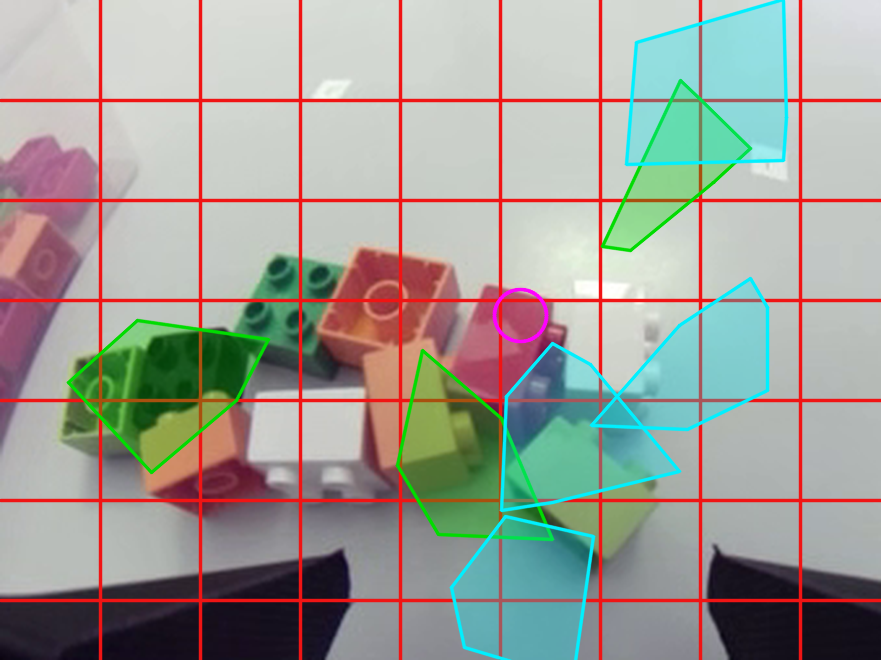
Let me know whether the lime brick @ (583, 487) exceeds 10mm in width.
yes
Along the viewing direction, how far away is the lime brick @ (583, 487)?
133mm
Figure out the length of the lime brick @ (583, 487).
32mm
